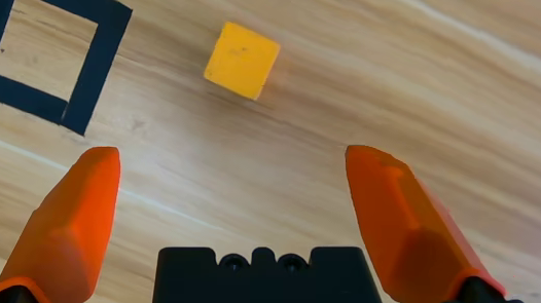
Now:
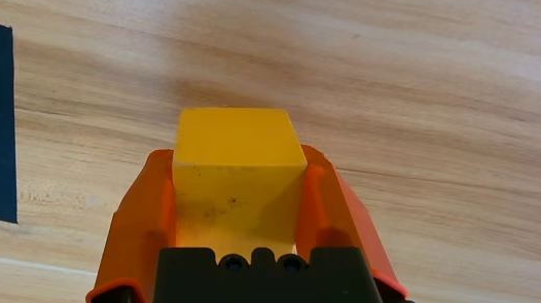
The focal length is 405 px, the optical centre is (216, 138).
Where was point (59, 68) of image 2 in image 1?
[149, 35]
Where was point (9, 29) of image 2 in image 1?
[131, 10]
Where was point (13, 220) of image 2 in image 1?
[82, 133]
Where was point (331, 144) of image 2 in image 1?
[289, 109]
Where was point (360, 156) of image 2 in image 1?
[305, 120]
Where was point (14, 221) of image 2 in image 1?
[82, 134]
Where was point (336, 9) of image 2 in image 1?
[296, 30]
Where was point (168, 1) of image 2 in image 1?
[215, 11]
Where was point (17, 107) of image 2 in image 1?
[117, 54]
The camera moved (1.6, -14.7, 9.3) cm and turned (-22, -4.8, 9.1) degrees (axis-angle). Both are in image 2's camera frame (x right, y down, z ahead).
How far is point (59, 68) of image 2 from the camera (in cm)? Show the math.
Same point in image 1: (149, 35)
Lens distortion: small
Corrected for the turn = (149, 35) rotated by (22, 4.8, -9.1) degrees = (142, -143)
Shift in y = -143 − 68 = -211 px
Pixels from centre = -143 − 138 = -281 px
Depth = (focal length × move down − pixels from centre × move ahead) ÷ shift = (405 × (-14.7) − (-281) × 9.3) ÷ (-211) = (-5953.5 − (-2613.3)) ÷ (-211) = -3340.2 ÷ (-211) = 15.8 cm
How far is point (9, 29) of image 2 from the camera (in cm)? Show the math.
Same point in image 1: (131, 10)
Lens distortion: small
Corrected for the turn = (131, 10) rotated by (22, 4.8, -9.1) degrees = (114, -173)
Shift in y = -173 − 29 = -202 px
Pixels from centre = -173 − 138 = -311 px
Depth = (focal length × move down − pixels from centre × move ahead) ÷ shift = (405 × (-14.7) − (-311) × 9.3) ÷ (-202) = (-5953.5 − (-2892.3)) ÷ (-202) = -3061.2 ÷ (-202) = 15.2 cm
